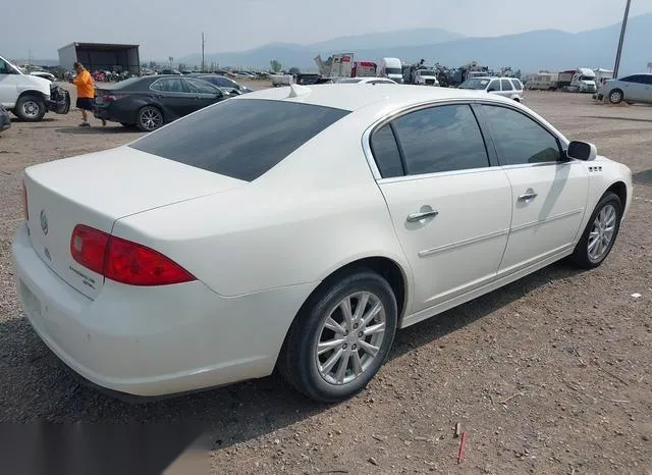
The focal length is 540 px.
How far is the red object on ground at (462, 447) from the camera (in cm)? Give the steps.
Endpoints: (464, 431), (459, 463)
True size ≈ 15.3 cm
Size in pixels = √((464 - 459)² + (463 - 431)²) = 32 px
Distance = focal length · true size / size in pixels = 540 · 15.3 / 32 = 258.2 cm
